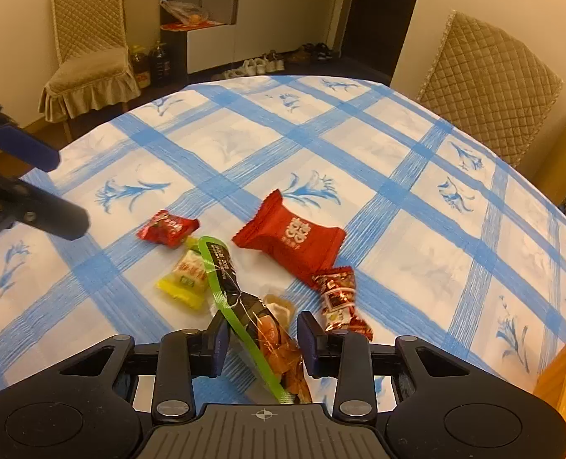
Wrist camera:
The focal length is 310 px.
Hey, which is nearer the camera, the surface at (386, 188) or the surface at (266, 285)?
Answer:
The surface at (266, 285).
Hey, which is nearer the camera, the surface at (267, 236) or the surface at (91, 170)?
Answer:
The surface at (267, 236).
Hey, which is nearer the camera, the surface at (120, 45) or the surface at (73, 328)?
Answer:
The surface at (73, 328).
